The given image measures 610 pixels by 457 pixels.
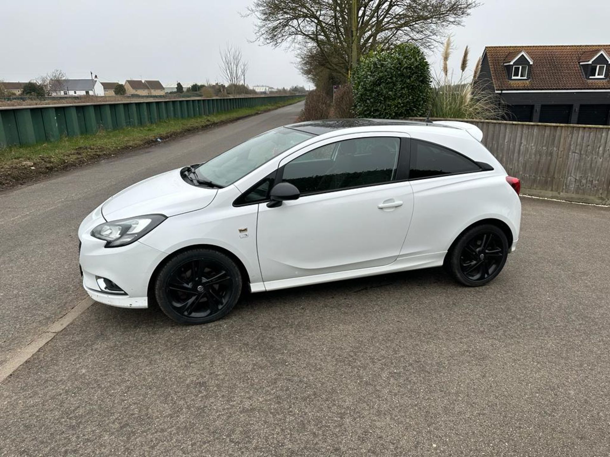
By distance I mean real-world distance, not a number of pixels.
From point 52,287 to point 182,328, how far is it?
1.66 metres

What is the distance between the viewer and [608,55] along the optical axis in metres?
42.1

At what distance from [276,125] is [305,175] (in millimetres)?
21924

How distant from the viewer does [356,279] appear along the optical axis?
4520 millimetres

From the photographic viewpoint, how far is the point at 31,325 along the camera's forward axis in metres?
3.57

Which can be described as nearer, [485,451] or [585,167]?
[485,451]

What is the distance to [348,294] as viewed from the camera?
4156 mm

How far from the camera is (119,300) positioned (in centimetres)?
337

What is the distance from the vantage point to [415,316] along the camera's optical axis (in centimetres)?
376

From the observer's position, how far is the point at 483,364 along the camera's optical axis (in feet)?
10.1

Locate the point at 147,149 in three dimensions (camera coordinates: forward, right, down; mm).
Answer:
(15297, -5448, -2760)

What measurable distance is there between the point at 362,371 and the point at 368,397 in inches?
10.7

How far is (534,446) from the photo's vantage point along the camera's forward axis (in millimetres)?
2361

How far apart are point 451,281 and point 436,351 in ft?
4.64

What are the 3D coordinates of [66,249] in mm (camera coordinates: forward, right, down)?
(5277, -2856, 257)

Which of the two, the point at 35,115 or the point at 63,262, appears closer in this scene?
the point at 63,262

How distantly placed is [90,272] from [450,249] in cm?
318

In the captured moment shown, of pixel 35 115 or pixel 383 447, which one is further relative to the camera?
pixel 35 115

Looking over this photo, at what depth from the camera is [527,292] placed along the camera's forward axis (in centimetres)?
426

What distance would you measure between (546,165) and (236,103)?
116 feet

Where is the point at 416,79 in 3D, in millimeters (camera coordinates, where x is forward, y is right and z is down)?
(9953, 2505, -3373)

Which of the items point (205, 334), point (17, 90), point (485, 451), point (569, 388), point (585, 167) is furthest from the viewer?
point (17, 90)

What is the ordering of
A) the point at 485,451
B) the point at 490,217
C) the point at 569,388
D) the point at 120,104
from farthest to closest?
the point at 120,104 → the point at 490,217 → the point at 569,388 → the point at 485,451
